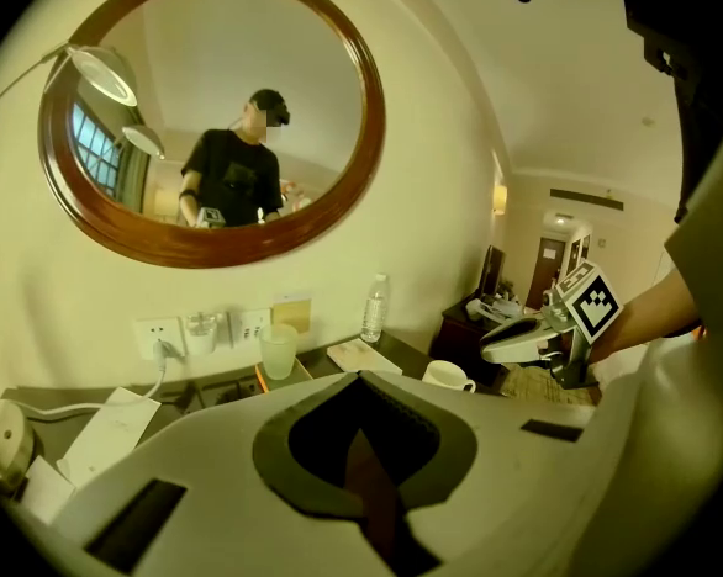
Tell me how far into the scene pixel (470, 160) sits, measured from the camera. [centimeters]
101.5 centimeters
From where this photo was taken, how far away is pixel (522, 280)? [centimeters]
307.4 centimeters
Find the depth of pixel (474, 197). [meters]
1.201 meters
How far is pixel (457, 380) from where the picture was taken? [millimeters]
339 millimeters
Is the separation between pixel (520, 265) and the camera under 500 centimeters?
Yes
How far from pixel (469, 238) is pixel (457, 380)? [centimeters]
128.3 centimeters
